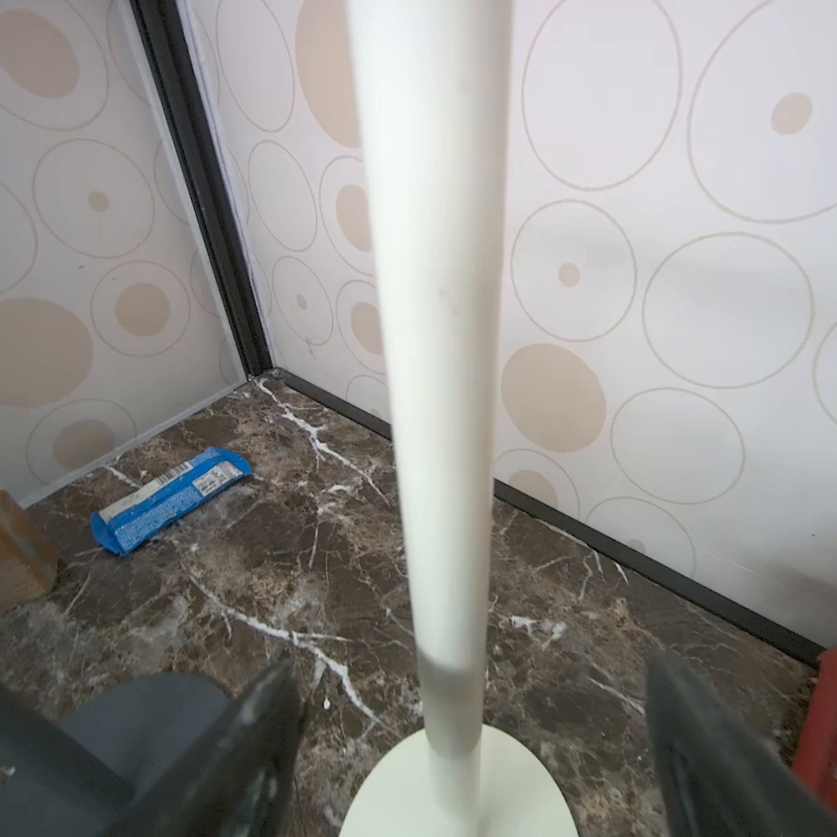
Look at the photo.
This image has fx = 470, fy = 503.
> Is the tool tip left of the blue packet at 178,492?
no
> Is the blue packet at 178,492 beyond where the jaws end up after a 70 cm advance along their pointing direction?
no
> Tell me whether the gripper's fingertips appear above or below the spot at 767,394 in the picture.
below
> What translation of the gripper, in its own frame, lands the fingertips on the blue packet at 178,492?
28.1 cm left, then 17.1 cm down, then 30.1 cm forward
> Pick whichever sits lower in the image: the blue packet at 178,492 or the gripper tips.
the gripper tips
